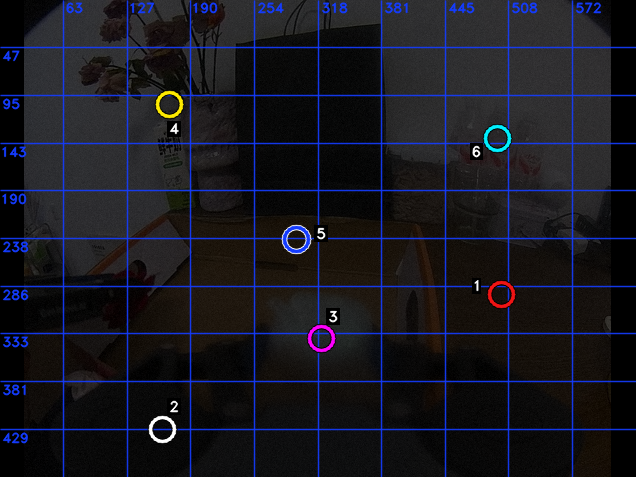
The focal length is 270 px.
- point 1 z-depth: 27.9 cm.
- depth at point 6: 37.6 cm.
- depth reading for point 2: 4.3 cm.
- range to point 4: 53.3 cm.
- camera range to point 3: 11.9 cm.
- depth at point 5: 31.9 cm.
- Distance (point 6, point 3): 48.7 cm.
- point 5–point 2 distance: 28.4 cm.
